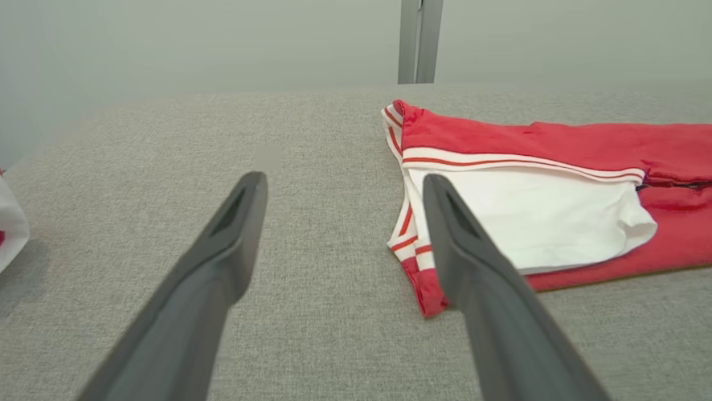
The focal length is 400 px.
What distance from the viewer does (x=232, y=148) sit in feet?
1.196

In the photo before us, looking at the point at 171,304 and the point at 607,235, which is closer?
the point at 171,304

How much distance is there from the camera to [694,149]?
0.299 m

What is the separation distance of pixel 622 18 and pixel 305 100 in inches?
27.52

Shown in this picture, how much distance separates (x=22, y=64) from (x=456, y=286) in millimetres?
1008

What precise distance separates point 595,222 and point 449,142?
0.369 feet

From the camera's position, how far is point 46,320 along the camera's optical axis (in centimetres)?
22.7

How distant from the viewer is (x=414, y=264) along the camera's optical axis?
9.68 inches

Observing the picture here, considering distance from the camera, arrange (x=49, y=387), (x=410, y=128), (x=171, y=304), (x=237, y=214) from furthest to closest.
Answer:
(x=410, y=128) → (x=49, y=387) → (x=237, y=214) → (x=171, y=304)

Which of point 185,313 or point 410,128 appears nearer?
point 185,313

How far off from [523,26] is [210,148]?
2.223 feet

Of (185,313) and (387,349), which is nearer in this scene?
(185,313)

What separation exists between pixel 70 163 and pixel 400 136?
32.2cm

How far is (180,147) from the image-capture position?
0.370m

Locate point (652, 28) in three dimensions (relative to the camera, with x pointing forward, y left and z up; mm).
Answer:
(772, -595, 344)

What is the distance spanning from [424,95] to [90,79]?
72.4 centimetres

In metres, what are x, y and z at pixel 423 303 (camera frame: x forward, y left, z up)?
(0.226, -0.037, -0.057)

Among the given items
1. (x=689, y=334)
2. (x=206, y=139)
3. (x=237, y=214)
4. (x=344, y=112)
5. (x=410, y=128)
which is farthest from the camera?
(x=344, y=112)

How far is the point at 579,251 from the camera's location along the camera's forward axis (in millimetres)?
239

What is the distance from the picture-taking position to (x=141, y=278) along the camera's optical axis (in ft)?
0.818

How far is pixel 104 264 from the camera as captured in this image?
0.258m

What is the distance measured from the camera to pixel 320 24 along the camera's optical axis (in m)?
0.732

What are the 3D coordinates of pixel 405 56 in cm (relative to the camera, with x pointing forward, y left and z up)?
(78.3, -10.1, 29.4)
